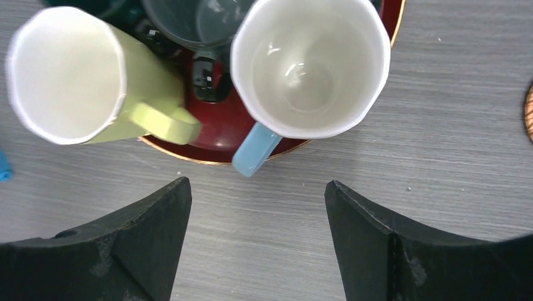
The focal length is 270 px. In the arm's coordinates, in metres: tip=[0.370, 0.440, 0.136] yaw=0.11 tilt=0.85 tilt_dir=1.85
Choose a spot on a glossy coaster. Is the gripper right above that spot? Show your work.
Glossy coaster: pixel (224, 117)
Going straight down, the gripper lands at: (281, 167)
Offset right in the picture ~ -0.055 m
Offset up in the picture ~ 0.048 m
Picture right, in the arm's axes = (cos(yaw), sin(yaw)) = (cos(0.11), sin(0.11)) = (0.994, 0.110)
Picture up, in the arm's axes = (-sin(yaw), cos(yaw)) = (-0.110, 0.994)
Move = offset right * picture right + offset up * picture up = -0.055 * (0.994, 0.110) + 0.048 * (-0.110, 0.994) = (-0.060, 0.042) m
New position = tip + move = (0.370, 0.440) + (-0.060, 0.042) = (0.310, 0.482) m
Length of the move = sqrt((-0.060)**2 + 0.042**2) = 0.073 m
Lined up (within 0.02 m)? 0.073 >= 0.02, so no
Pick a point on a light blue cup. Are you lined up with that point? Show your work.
Light blue cup: pixel (312, 45)
Going straight down, the gripper lands at: (281, 167)
Offset right in the picture ~ 0.029 m
Offset up in the picture ~ 0.085 m
Picture right, in the arm's axes = (cos(yaw), sin(yaw)) = (cos(0.11), sin(0.11)) = (0.994, 0.110)
Picture up, in the arm's axes = (-sin(yaw), cos(yaw)) = (-0.110, 0.994)
Move = offset right * picture right + offset up * picture up = 0.029 * (0.994, 0.110) + 0.085 * (-0.110, 0.994) = (0.019, 0.088) m
New position = tip + move = (0.370, 0.440) + (0.019, 0.088) = (0.389, 0.528) m
Length of the move = sqrt(0.019**2 + 0.088**2) = 0.090 m
Lined up (within 0.02 m)? 0.090 >= 0.02, so no
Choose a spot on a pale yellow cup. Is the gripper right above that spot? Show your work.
Pale yellow cup: pixel (97, 92)
Going straight down, the gripper lands at: (281, 167)
Offset right in the picture ~ -0.124 m
Offset up in the picture ~ 0.060 m
Picture right, in the arm's axes = (cos(yaw), sin(yaw)) = (cos(0.11), sin(0.11)) = (0.994, 0.110)
Picture up, in the arm's axes = (-sin(yaw), cos(yaw)) = (-0.110, 0.994)
Move = offset right * picture right + offset up * picture up = -0.124 * (0.994, 0.110) + 0.060 * (-0.110, 0.994) = (-0.130, 0.046) m
New position = tip + move = (0.370, 0.440) + (-0.130, 0.046) = (0.240, 0.486) m
Length of the move = sqrt((-0.130)**2 + 0.046**2) = 0.138 m
Lined up (within 0.02 m)? 0.138 >= 0.02, so no
